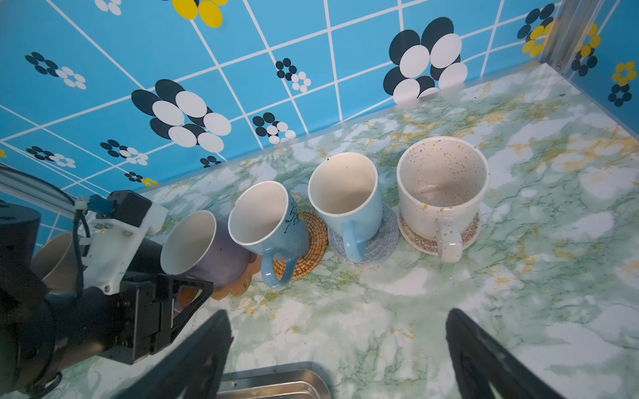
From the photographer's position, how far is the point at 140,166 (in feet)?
1.846

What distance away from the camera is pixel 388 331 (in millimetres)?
262

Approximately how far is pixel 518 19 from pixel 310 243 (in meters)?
0.500

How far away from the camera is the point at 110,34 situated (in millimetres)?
356

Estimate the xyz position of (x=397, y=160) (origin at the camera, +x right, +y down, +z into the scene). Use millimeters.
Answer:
(103, -53, 384)

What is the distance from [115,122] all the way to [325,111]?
444 millimetres

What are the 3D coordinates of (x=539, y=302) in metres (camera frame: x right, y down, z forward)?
(0.213, 0.109, 0.235)

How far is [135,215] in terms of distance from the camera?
0.747 ft

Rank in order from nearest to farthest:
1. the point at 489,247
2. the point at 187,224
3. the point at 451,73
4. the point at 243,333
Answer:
the point at 489,247, the point at 243,333, the point at 187,224, the point at 451,73

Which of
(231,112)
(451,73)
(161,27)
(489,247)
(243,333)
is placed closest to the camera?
(489,247)

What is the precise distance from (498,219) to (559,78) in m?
0.281

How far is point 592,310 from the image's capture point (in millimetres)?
220

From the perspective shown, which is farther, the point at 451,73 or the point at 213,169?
the point at 213,169

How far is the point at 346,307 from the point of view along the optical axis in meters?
0.288

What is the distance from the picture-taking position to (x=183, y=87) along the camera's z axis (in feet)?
1.399

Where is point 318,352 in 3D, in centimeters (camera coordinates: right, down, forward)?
(-2.4, 18.2, 27.2)

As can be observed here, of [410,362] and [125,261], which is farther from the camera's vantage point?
[410,362]

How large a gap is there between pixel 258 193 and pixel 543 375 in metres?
0.351

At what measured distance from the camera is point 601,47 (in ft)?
1.168

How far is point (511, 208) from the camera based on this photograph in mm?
291

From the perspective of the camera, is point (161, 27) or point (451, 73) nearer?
point (161, 27)

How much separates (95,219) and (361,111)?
44.4 centimetres

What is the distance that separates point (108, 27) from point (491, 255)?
24.93 inches
